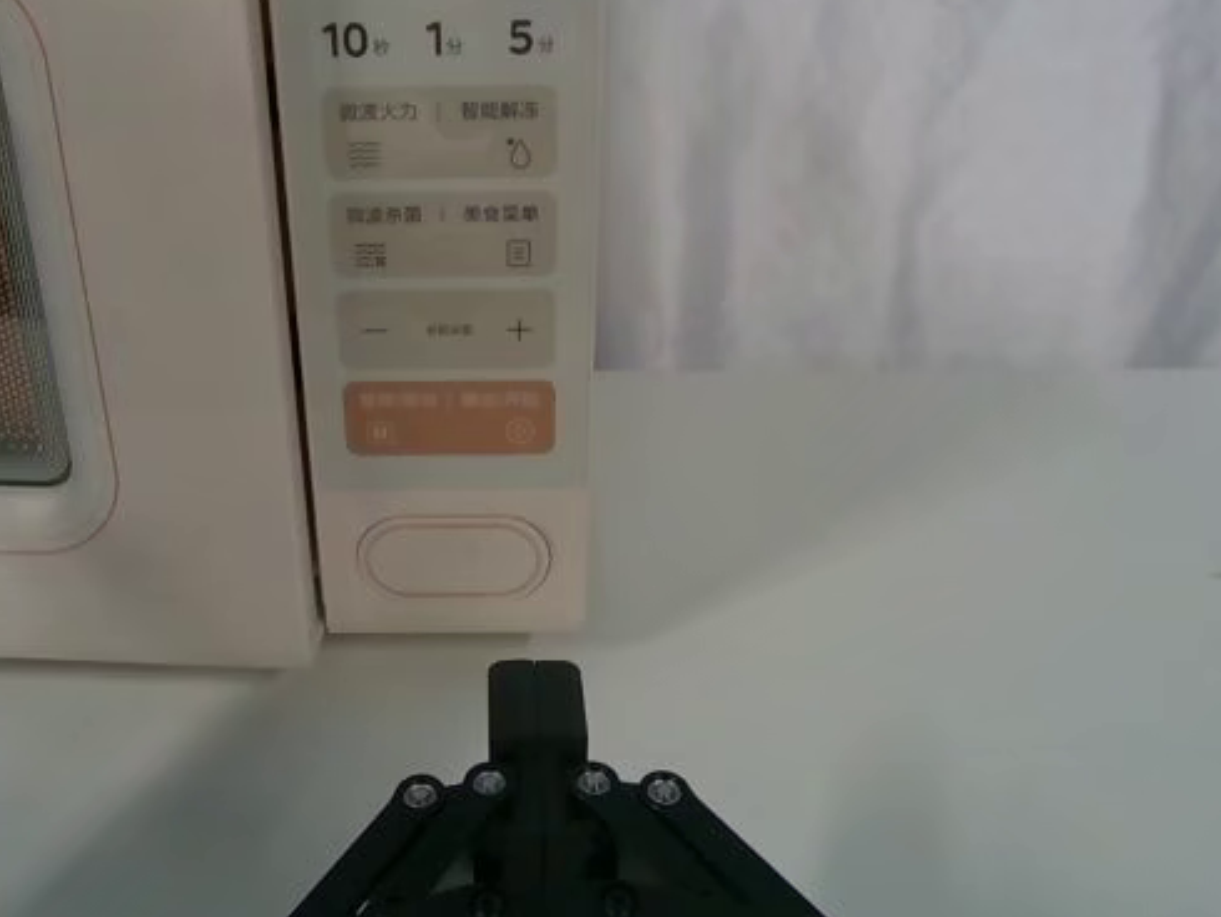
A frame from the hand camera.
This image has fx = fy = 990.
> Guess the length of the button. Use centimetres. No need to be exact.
6 centimetres.
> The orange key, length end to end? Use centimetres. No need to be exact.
6 centimetres.
